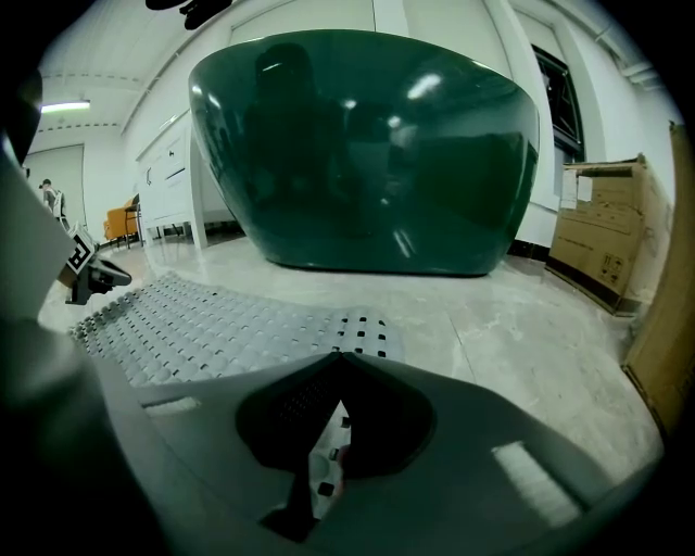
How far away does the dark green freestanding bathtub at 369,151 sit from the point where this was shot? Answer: roughly 23.1 centimetres
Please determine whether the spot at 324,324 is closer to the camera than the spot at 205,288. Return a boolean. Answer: true
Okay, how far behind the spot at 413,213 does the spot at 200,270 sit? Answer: roughly 11.5 centimetres
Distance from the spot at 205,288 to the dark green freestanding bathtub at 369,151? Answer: roughly 43.4 centimetres
